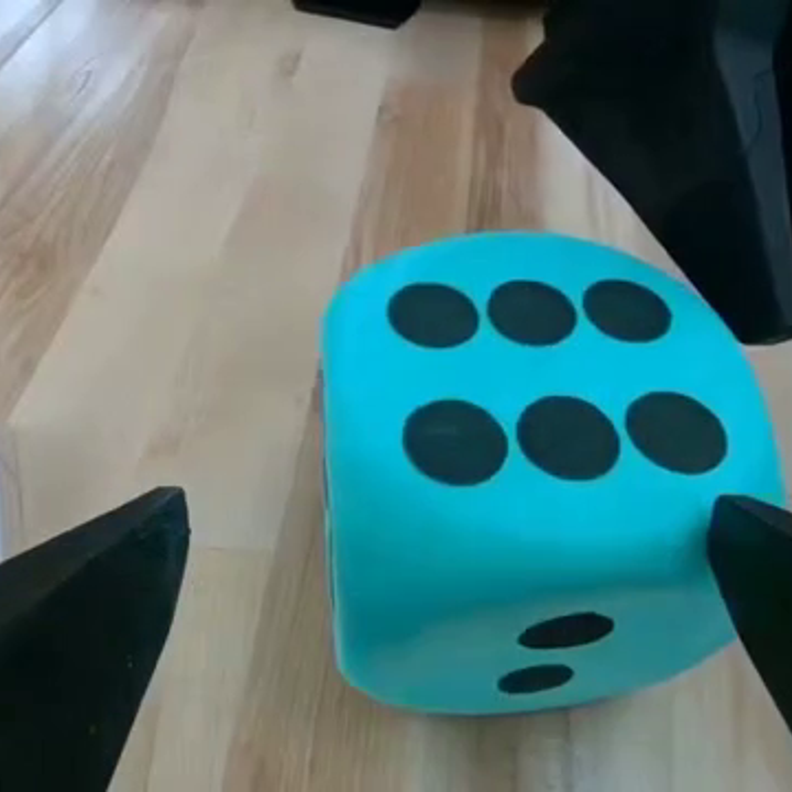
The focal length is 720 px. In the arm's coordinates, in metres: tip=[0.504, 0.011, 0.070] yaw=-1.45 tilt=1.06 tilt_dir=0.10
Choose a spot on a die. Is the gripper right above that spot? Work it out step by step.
Die: at (551, 474)
Spot straight below the gripper: (455, 520)
Offset right in the picture: about 0.015 m
Offset up in the picture: about 0.005 m
Picture right, in the arm's axes = (cos(yaw), sin(yaw)) = (cos(-1.45), sin(-1.45)) = (0.121, -0.993)
Picture up, in the arm's axes = (-sin(yaw), cos(yaw)) = (0.993, 0.121)
Move = offset right * picture right + offset up * picture up = 0.015 * (0.121, -0.993) + 0.005 * (0.993, 0.121) = (0.007, -0.014) m
New position = tip + move = (0.504, 0.011) + (0.007, -0.014) = (0.511, -0.003) m
Distance to move = sqrt(0.007^2 + (-0.014)^2) = 0.016 m
Lined up (within 0.02 m)? 0.016 < 0.02, so yes
